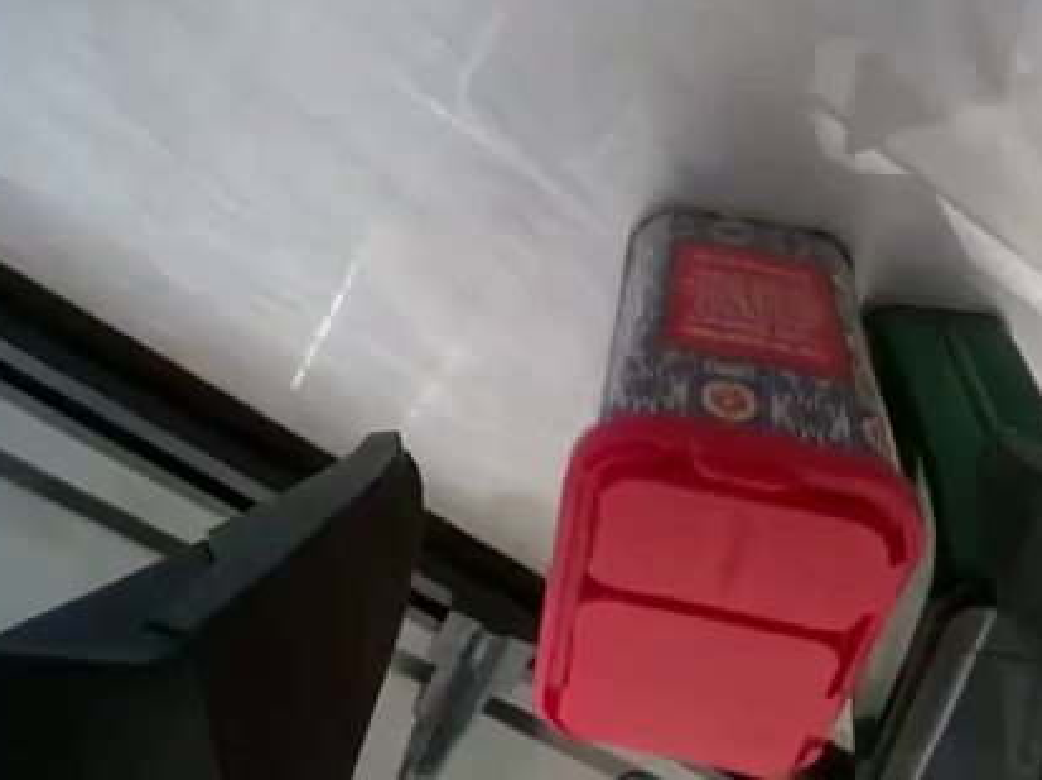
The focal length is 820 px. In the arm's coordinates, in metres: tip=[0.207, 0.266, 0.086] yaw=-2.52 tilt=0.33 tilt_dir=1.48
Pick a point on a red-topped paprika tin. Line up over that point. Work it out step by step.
Red-topped paprika tin: pixel (740, 518)
Spot straight below the gripper: (695, 477)
Error right in the picture ~ 0.006 m
Error up in the picture ~ 0.000 m
Picture right, in the arm's axes = (cos(yaw), sin(yaw)) = (cos(-2.52), sin(-2.52)) = (-0.813, -0.582)
Picture up, in the arm's axes = (-sin(yaw), cos(yaw)) = (0.582, -0.813)
Move = error right * picture right + error up * picture up = 0.006 * (-0.813, -0.582) + 0.000 * (0.582, -0.813) = (-0.005, -0.003) m
New position = tip + move = (0.207, 0.266) + (-0.005, -0.003) = (0.202, 0.263) m
Length of the move = sqrt((-0.005)**2 + (-0.003)**2) = 0.006 m
Lined up before the move (within 0.02 m)? 0.006 < 0.02, so yes
